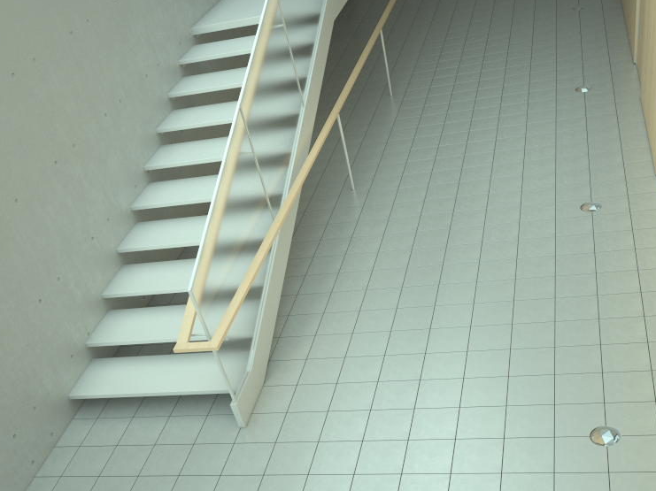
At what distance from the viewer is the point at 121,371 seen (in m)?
6.18

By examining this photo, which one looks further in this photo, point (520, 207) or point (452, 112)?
point (452, 112)

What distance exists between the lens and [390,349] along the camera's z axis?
5.91m

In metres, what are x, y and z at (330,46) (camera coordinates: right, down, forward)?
(0.07, -3.06, 13.54)

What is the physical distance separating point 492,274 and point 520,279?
0.26m

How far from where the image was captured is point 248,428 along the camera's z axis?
5.44 meters

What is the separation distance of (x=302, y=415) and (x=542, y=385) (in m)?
1.74

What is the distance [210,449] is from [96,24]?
157 inches

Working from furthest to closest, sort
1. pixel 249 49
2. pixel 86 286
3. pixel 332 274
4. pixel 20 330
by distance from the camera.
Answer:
pixel 249 49, pixel 332 274, pixel 86 286, pixel 20 330

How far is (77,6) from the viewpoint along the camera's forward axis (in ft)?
23.4

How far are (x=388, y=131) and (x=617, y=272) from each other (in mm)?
4316

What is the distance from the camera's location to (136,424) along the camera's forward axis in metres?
5.80

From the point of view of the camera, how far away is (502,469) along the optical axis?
4520mm

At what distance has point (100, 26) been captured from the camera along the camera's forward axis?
7.42 metres

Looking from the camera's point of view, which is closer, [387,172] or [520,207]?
[520,207]

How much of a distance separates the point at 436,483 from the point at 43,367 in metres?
3.19

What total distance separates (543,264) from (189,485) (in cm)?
347

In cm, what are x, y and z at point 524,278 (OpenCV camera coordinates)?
(164, 27, 638)

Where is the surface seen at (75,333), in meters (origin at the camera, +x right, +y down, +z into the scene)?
(-2.06, 0.72, 6.30)

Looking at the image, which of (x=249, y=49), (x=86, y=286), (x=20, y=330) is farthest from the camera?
(x=249, y=49)

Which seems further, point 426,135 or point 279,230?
point 426,135

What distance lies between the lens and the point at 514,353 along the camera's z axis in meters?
5.52

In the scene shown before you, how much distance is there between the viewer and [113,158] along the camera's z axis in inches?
286
